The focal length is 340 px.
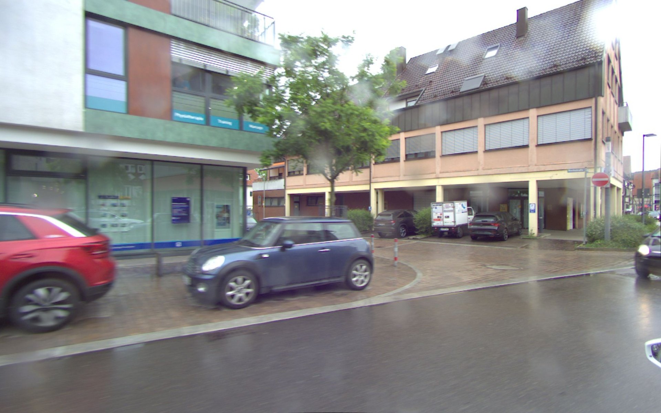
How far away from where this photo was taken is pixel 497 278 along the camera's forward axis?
7.79m

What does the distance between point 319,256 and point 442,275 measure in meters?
3.48

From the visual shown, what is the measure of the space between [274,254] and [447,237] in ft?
49.6

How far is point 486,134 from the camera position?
20159 mm

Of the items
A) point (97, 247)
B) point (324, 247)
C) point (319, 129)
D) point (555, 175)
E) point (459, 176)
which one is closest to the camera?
point (97, 247)

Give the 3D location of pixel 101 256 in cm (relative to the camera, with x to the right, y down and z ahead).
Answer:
(-326, 64, 478)

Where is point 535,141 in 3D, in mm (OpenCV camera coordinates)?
(10963, -3523, 18389)

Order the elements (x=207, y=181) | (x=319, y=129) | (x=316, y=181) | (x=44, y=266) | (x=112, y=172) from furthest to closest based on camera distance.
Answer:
(x=316, y=181) > (x=207, y=181) > (x=112, y=172) > (x=319, y=129) > (x=44, y=266)

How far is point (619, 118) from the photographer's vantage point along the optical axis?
22317mm

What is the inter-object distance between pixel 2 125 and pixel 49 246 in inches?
231

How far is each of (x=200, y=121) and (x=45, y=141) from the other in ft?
12.5

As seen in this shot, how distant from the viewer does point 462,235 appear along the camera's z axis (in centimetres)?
1826

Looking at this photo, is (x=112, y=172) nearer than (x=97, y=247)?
No

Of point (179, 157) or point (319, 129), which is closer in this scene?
point (319, 129)

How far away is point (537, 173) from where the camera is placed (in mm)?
18279

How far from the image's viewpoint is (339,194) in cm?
3405

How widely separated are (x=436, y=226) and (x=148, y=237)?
14.8 meters

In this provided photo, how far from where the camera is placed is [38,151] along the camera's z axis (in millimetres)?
9213

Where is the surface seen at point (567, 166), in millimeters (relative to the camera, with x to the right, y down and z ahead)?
(11978, -2078, 17337)

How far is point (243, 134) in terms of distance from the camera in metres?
11.0

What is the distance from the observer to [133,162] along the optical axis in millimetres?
10844

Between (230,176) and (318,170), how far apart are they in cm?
431
